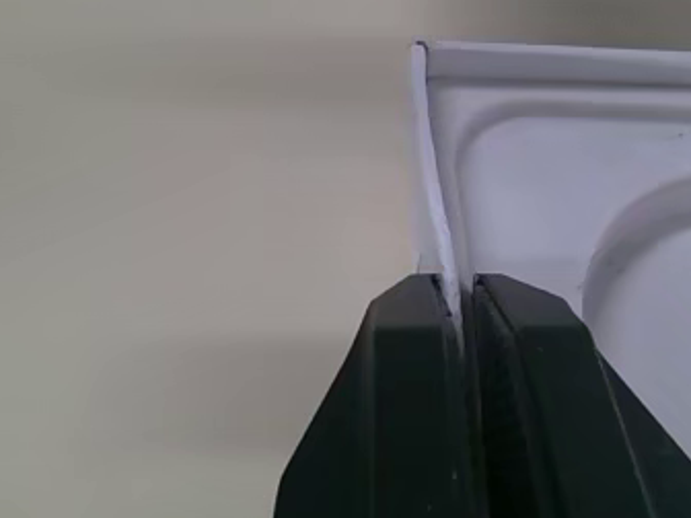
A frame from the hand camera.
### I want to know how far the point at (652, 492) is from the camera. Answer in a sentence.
Its depth is about 63 mm.

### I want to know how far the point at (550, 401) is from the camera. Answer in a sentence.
Its depth is about 68 mm.

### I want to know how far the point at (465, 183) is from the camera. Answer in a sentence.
Its depth is about 109 mm.

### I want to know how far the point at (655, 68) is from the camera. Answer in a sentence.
Its depth is about 118 mm.

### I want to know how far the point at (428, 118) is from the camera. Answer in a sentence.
Its depth is about 118 mm.

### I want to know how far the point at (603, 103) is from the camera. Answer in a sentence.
Its depth is about 115 mm.

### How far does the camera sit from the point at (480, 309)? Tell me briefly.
84 mm, roughly.

